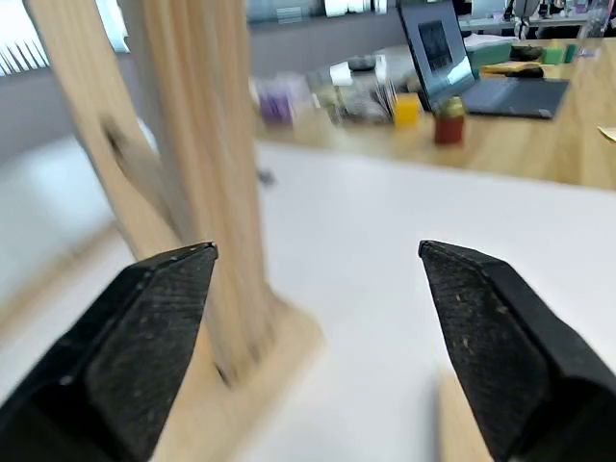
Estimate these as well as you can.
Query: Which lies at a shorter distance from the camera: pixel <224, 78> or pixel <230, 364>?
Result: Looking at pixel <224, 78> and pixel <230, 364>, what sits nearer the lens is pixel <224, 78>.
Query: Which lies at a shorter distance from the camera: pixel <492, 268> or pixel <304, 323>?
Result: Looking at pixel <492, 268> and pixel <304, 323>, what sits nearer the lens is pixel <492, 268>.
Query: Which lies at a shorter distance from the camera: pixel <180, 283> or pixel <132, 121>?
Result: Looking at pixel <180, 283> and pixel <132, 121>, what sits nearer the lens is pixel <180, 283>.
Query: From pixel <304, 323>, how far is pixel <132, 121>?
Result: The actual distance between pixel <304, 323> and pixel <132, 121> is close to 19.4 centimetres.
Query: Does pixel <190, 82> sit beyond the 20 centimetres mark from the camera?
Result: no
